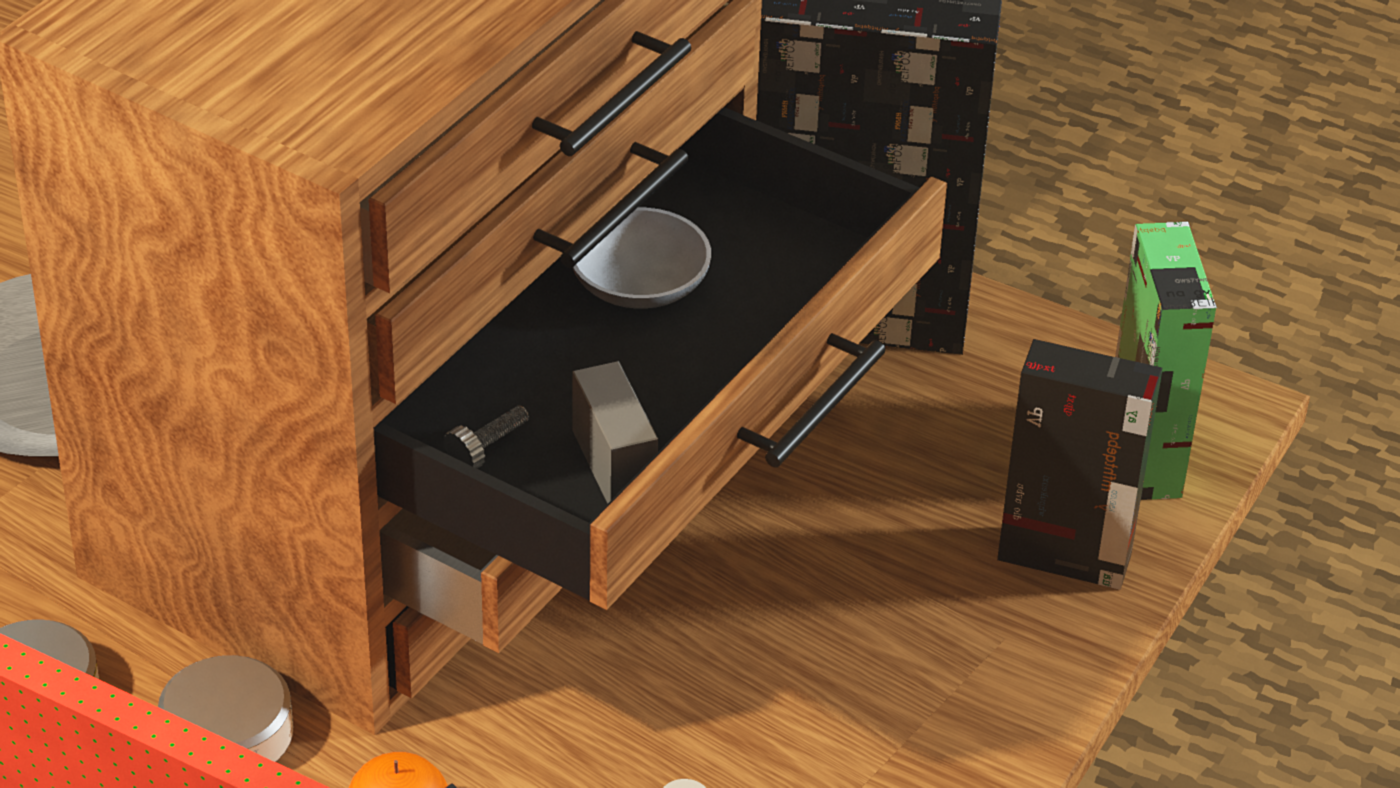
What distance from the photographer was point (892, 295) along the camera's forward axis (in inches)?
81.78

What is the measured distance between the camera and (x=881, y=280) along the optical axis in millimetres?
2049

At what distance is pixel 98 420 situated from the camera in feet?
6.630

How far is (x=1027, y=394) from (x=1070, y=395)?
29 millimetres

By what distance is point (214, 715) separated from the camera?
201.3cm

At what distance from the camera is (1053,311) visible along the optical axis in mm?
2384

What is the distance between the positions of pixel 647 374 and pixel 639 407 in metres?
0.103

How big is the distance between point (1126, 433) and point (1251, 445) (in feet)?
0.783

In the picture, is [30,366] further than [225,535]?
Yes

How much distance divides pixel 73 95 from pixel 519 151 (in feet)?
0.866

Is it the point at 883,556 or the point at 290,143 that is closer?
the point at 290,143

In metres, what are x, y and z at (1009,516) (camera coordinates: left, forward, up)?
(-0.212, 2.153, -0.084)

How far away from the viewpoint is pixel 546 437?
1.982 m

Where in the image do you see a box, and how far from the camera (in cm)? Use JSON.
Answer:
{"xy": [611, 426], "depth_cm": 191.5}

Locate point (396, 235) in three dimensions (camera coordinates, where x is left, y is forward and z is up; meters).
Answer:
(0.174, 1.797, 0.091)

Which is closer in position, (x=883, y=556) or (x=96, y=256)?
(x=96, y=256)

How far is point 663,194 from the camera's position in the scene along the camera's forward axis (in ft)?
7.111

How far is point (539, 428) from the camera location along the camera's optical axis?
1.988 meters
